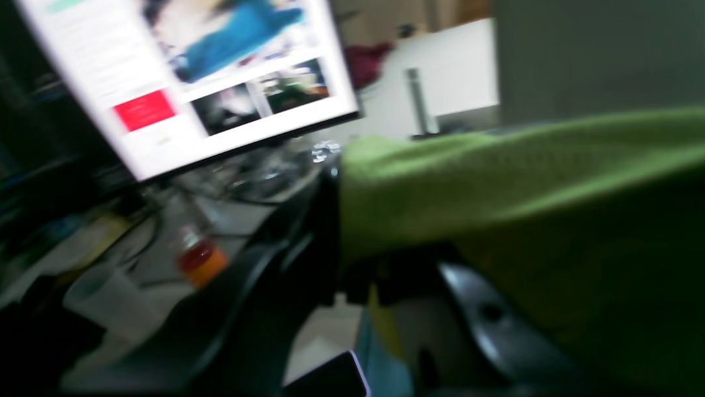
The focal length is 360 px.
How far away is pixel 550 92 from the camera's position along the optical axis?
0.618 m

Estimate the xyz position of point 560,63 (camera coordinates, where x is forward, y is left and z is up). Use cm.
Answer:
(59.0, -34.5, 22.4)

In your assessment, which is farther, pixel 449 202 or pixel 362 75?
pixel 362 75

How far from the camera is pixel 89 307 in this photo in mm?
496

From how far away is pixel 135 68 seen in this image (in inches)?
19.46

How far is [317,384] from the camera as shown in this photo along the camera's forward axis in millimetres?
433

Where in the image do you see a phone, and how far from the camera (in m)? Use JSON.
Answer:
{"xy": [323, 392], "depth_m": 0.423}

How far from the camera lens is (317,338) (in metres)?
0.491

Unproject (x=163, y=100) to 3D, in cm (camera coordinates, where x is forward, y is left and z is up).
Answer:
(51.9, 27.4, 14.1)

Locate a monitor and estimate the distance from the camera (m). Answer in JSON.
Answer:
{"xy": [179, 64], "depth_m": 0.497}

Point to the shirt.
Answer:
(553, 213)

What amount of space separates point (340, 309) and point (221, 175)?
1.530 feet

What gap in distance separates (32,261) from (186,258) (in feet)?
1.968

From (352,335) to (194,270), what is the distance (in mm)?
236

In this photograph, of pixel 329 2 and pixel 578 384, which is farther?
pixel 329 2

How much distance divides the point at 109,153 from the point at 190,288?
24.8cm

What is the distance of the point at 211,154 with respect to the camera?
563 mm

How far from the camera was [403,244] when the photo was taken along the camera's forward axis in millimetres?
88

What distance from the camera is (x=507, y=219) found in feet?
0.296

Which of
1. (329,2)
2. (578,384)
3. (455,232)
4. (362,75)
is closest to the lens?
(578,384)
